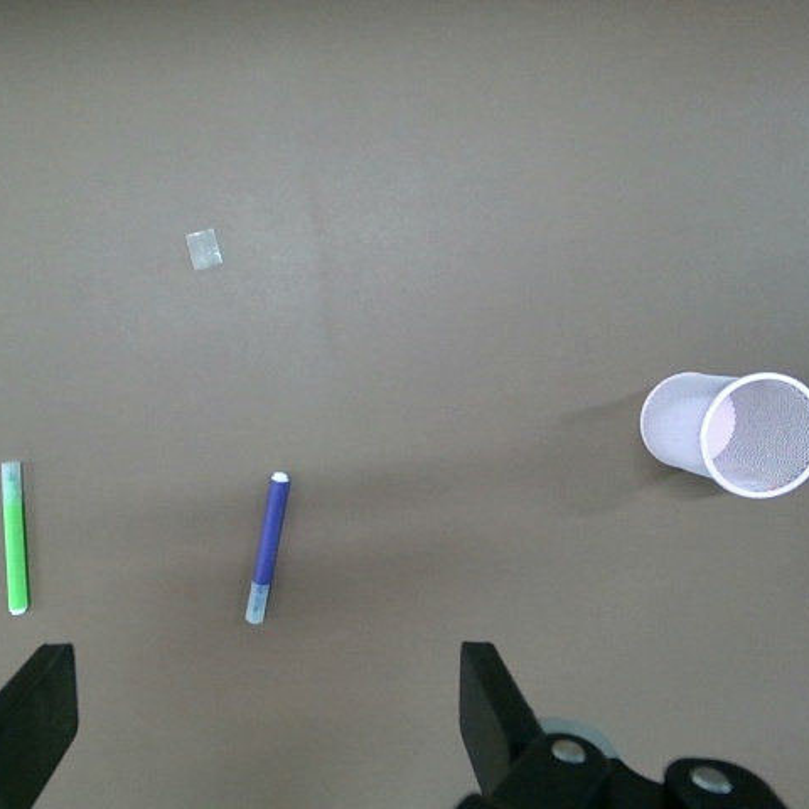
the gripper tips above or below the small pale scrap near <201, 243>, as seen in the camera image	Below.
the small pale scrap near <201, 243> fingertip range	412 mm.
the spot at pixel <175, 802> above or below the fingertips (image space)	Below.
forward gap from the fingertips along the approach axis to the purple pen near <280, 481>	371 mm.
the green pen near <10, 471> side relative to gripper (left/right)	Left.
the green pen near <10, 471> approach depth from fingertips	368 mm.
